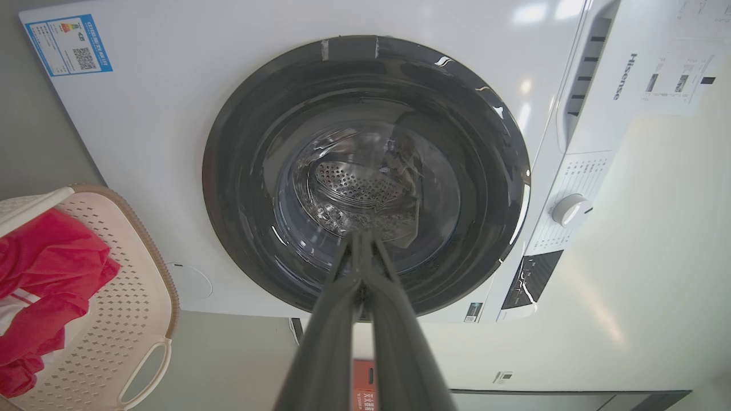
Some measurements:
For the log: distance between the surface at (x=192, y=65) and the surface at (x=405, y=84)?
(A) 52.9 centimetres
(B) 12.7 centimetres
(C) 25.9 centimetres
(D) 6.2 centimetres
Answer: (C)
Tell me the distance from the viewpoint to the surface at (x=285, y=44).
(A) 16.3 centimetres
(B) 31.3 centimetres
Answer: (B)
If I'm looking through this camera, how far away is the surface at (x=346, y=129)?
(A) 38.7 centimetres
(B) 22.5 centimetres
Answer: (A)
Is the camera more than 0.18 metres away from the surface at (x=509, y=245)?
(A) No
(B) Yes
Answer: (B)
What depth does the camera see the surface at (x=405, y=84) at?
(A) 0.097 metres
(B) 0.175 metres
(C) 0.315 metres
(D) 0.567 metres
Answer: (C)
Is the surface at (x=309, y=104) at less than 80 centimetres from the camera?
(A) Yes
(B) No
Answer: (A)
